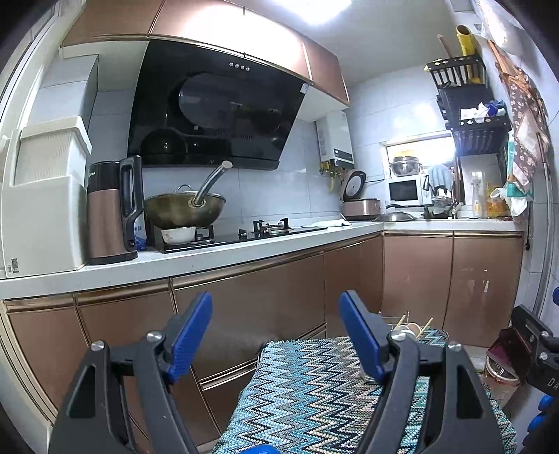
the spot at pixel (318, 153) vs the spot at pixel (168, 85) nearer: the spot at pixel (168, 85)
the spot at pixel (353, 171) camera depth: 64.4 inches
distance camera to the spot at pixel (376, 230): 43.6 inches
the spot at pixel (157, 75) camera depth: 23.2 inches
